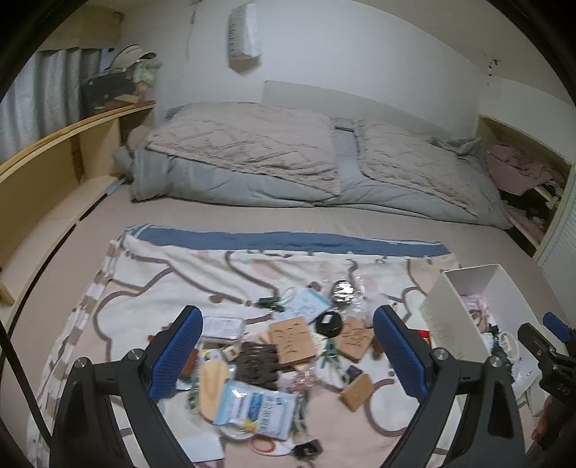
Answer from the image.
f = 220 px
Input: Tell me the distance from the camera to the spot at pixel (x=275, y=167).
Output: I'd say 69.2 centimetres.
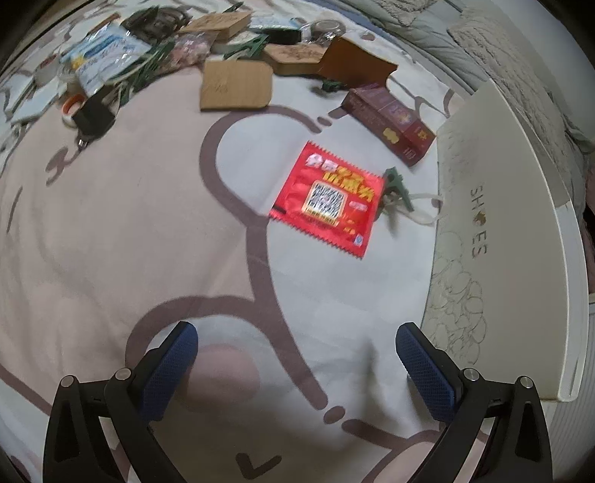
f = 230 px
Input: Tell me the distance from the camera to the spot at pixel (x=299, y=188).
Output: I'd say 13.8 centimetres.
